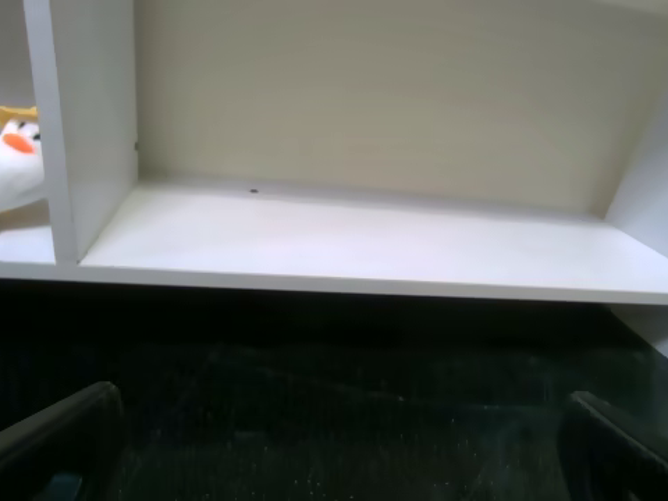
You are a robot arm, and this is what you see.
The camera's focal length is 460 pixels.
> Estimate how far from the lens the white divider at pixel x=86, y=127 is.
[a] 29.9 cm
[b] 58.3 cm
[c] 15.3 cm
a
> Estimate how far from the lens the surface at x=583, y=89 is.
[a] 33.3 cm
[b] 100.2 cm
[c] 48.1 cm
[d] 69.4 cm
c
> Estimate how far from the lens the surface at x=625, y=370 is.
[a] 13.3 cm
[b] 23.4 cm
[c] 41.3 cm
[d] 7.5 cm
c
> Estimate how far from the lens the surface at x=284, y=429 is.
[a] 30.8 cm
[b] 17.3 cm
a
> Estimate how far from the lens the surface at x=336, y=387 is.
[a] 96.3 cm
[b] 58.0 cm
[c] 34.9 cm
c
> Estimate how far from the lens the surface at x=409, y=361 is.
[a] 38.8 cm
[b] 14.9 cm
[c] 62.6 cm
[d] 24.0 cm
a
